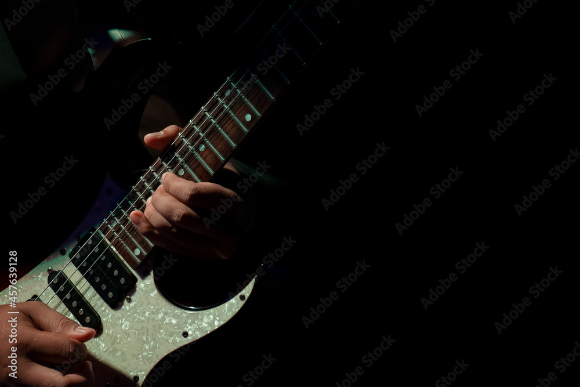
Along its longest axis, the fret wire at (198,156) measures 0.051 meters.
Seen from the camera, the fret wire at (198,156) lies at a depth of 0.389 meters.
